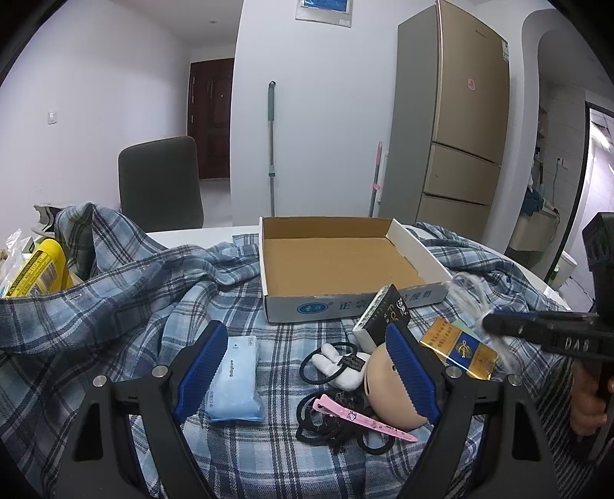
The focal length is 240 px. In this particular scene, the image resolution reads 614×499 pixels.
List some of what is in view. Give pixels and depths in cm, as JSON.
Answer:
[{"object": "blue tissue pack", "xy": [234, 378], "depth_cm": 15.2}]

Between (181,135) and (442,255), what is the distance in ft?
13.23

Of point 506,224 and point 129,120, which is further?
point 129,120

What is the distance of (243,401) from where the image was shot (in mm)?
139

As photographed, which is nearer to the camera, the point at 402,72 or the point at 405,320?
the point at 405,320

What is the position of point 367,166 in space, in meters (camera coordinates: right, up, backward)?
(0.378, 0.579, -1.355)

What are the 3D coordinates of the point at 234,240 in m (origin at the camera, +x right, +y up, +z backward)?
(-0.123, 0.032, -0.389)

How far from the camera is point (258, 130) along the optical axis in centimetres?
117.3

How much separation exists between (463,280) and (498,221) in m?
1.35

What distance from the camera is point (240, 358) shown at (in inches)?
6.67

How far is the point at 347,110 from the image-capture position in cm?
116.3

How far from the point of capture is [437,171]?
35.77 inches

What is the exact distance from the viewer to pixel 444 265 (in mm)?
370

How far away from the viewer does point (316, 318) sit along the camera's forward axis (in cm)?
24.7

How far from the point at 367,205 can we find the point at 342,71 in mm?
879

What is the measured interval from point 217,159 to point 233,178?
274.6 cm

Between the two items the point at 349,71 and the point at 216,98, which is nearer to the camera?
the point at 349,71

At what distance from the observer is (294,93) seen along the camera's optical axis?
1.08 meters
